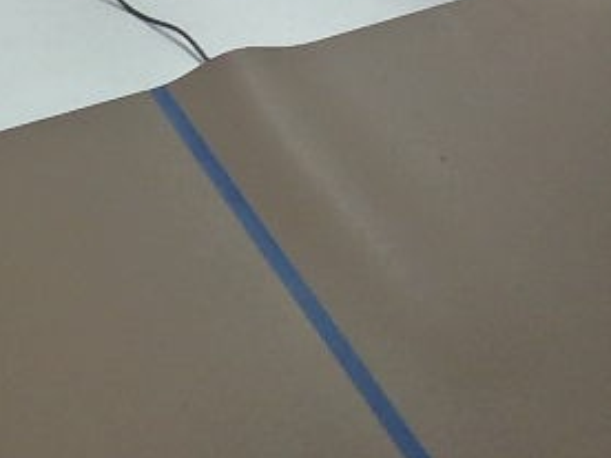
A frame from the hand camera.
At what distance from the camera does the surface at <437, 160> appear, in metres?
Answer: 0.576 m
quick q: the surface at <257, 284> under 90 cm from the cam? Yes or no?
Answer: Yes
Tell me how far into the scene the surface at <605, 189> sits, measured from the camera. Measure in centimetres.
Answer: 57.8 cm
